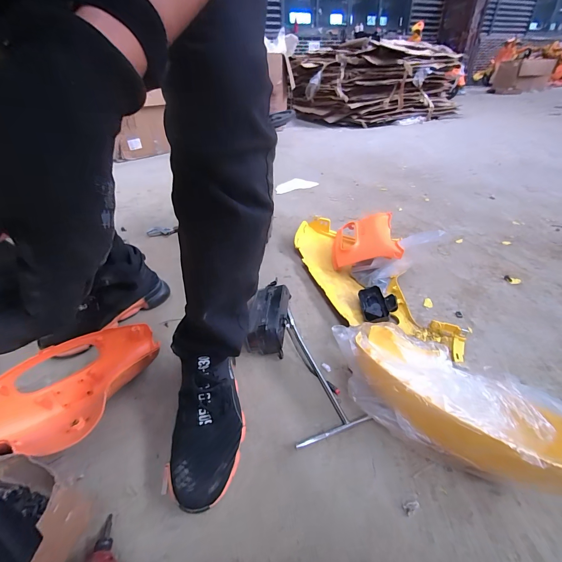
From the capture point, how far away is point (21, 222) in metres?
0.13

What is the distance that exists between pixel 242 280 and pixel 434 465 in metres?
0.39

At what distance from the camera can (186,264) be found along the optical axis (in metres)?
0.36

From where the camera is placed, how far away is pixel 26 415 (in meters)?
0.45

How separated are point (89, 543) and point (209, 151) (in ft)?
1.60

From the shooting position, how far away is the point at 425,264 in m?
0.82

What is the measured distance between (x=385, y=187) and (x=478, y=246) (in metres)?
0.55

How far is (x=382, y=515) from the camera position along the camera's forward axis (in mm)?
370

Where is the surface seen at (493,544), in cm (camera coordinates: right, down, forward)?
(25.8, 32.0, 34.4)

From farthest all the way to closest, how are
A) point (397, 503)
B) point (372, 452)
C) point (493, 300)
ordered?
1. point (493, 300)
2. point (372, 452)
3. point (397, 503)

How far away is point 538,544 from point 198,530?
41.5 cm

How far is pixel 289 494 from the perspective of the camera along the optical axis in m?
0.39

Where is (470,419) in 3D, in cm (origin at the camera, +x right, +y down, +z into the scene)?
(23.5, 17.1, 35.0)

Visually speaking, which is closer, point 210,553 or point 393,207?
point 210,553

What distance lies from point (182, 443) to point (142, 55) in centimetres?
41.8

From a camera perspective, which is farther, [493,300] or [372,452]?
[493,300]

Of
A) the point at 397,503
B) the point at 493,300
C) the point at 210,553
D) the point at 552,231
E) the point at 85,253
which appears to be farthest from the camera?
the point at 552,231

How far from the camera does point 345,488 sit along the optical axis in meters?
0.39

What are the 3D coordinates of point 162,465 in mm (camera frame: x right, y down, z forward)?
(-175, 272, 418)

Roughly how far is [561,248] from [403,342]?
83.0cm

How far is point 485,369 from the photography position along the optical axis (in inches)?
18.43

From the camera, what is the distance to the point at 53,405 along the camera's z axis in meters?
0.48

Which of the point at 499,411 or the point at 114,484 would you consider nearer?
the point at 499,411
